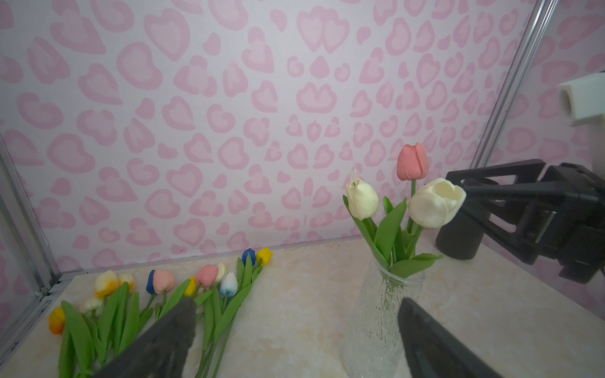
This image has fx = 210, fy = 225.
**Question:** Which way should the wrist shift in the image, right or left, to go from hovering above the leaf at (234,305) to hovering above the pink tulip at (412,162)?
A: left
B: right
**Answer:** B: right

**Question:** To make 'the cream tulip at (435,202) is ___ the camera than the leaf' true, which would you put in the blank, farther from or closer to?
A: farther from
B: closer to
**Answer:** B: closer to

**Question:** Someone faces the lens and wants the pink tulip at (412,162). Starting from the leaf, which way should they reach, their left or right?
A: left
B: right
**Answer:** A: left

**Question:** Measuring the cream tulip at (435,202)'s sideways offset from the gripper along the camera's right-to-left axis, is it positive or negative?
A: positive
B: negative
**Answer:** B: negative

**Question:** To extend this photo's scene beyond the cream tulip at (435,202), continuing away from the gripper, should I add canvas on the left or right edge?
A: right
B: left
**Answer:** A: right

**Question:** Cropping away the upper part of the picture bit by bit, which of the leaf or the pink tulip at (412,162) is the last to remain?
A: the leaf
B: the pink tulip
**Answer:** A: the leaf

